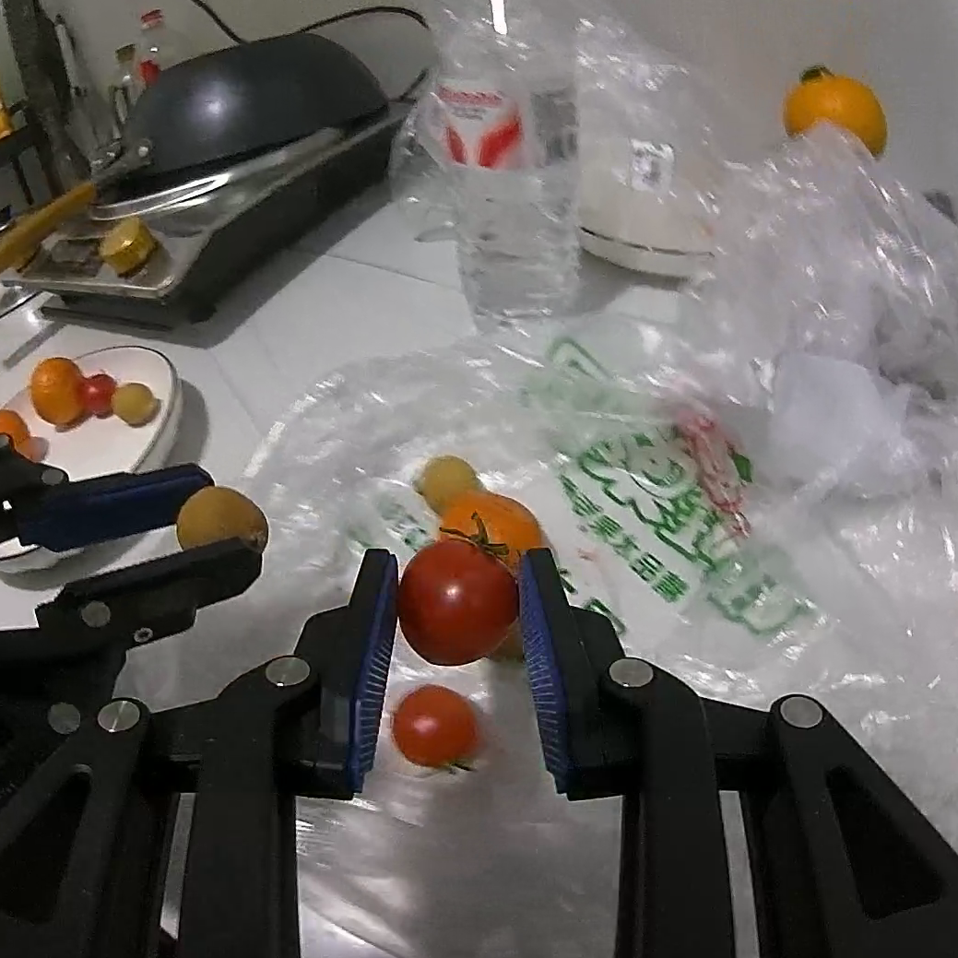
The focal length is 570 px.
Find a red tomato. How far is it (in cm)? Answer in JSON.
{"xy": [455, 596], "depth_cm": 11.1}
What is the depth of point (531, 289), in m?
0.306
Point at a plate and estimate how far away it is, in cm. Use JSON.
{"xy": [97, 446], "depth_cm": 29.8}
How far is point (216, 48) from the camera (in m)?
0.662
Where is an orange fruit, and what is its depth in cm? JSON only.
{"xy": [56, 380], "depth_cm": 29.6}
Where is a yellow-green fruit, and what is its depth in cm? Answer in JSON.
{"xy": [215, 513], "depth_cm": 14.3}
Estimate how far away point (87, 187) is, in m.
0.410
